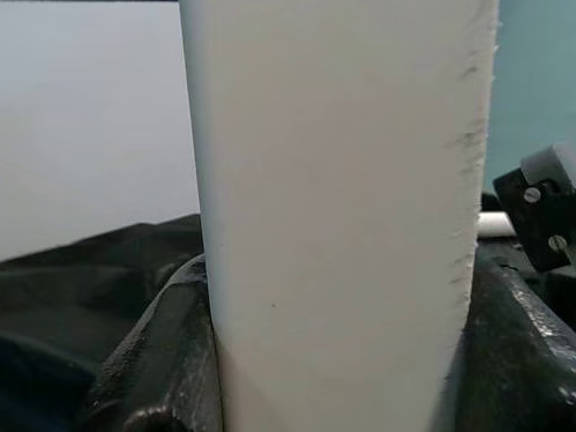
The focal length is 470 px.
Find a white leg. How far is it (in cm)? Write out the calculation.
Position in the image: (341, 44)
Opposite edges: (202, 206), (477, 206)
Size in pixels = 477 − 202 = 275 px
Real size ≈ 3.8 cm
Distance from the camera = focal length × real size / size in pixels = 470 × 3.8 / 275 = 6.5 cm
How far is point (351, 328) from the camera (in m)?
0.070
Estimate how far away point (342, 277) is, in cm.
6.8
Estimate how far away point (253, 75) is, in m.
0.062
